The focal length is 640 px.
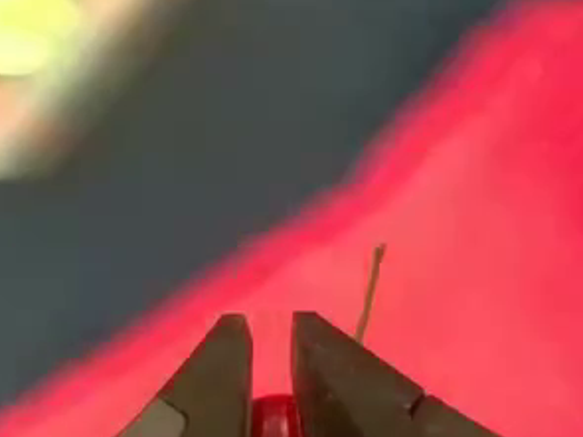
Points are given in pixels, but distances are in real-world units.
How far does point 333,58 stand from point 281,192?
0.150 feet

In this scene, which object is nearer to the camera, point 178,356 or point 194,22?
point 178,356

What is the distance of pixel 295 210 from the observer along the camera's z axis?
197 mm

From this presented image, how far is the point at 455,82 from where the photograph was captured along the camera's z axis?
19.6 centimetres

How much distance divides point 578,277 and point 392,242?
0.046m

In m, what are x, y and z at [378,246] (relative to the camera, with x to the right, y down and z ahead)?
(0.023, 0.008, 0.178)

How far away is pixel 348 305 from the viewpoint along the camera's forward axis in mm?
179

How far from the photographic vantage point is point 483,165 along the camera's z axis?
0.567 feet

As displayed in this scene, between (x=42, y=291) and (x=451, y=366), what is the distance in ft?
0.419

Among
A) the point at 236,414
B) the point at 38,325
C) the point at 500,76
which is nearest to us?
the point at 236,414

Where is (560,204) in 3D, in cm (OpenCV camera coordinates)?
(6.7, -0.3, 17.2)

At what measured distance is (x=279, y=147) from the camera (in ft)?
0.665

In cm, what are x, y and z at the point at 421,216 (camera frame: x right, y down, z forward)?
(3.4, 0.0, 17.5)

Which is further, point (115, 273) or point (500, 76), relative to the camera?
point (115, 273)

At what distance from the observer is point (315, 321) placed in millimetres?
103

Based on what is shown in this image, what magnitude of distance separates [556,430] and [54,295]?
149 millimetres

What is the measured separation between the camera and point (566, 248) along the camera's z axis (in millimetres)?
171

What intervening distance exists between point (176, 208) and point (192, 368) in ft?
0.413

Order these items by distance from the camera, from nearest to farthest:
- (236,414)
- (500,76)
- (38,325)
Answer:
(236,414)
(500,76)
(38,325)

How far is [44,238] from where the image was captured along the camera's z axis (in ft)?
0.682

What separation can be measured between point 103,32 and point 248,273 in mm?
100

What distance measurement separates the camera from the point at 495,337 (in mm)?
170
